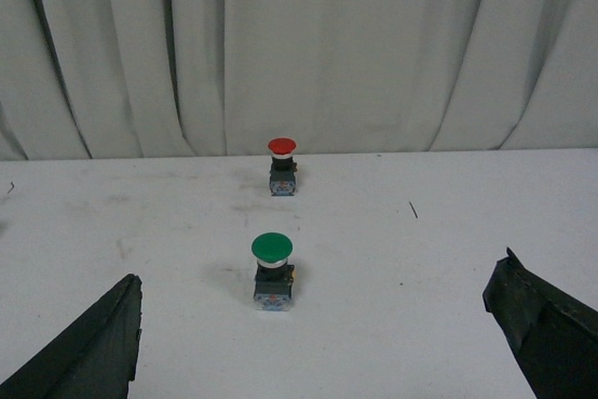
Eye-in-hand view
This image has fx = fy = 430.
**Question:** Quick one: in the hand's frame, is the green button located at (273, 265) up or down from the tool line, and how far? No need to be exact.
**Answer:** down by 19 cm

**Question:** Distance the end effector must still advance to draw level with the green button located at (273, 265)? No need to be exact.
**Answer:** roughly 22 cm

